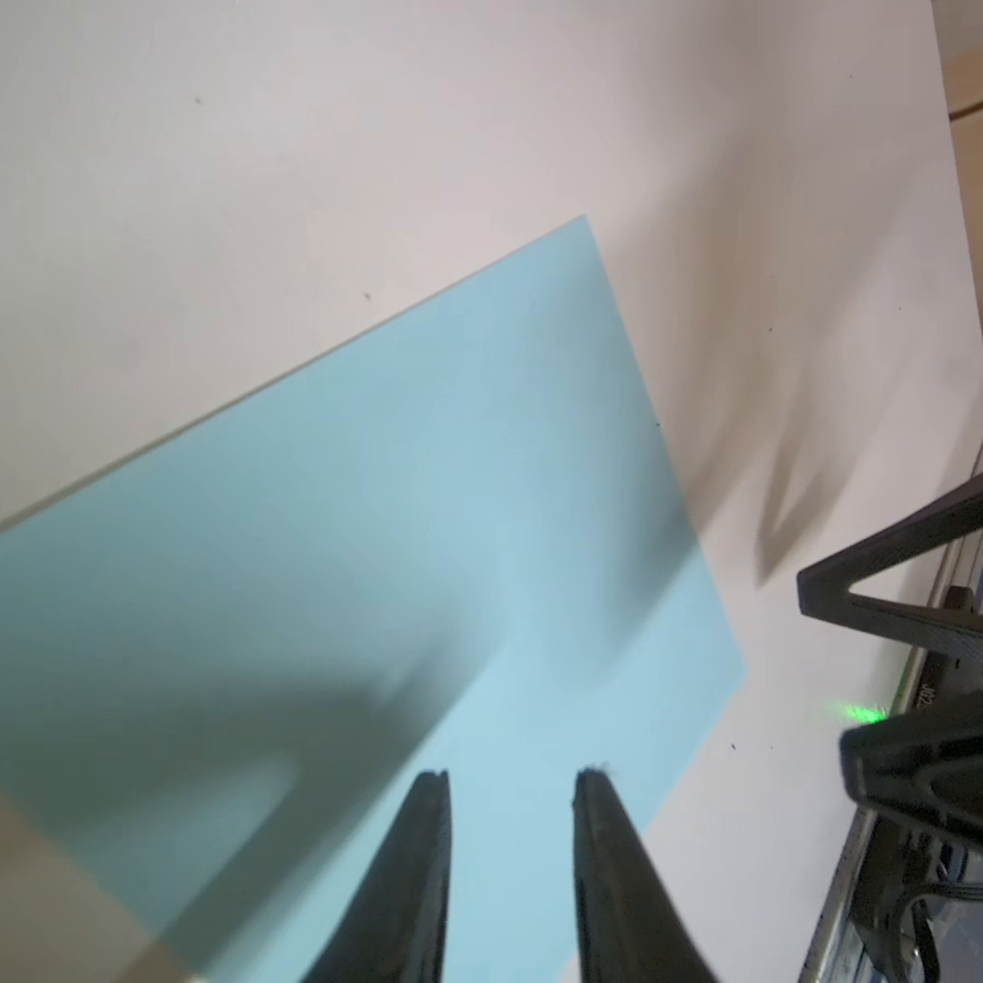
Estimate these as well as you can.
What's the offset between my fingertips and the paper seen at (x=326, y=510), per axis of my own frame?
Answer:
left: 3.3 centimeters, then up: 4.0 centimeters, then forward: 2.3 centimeters
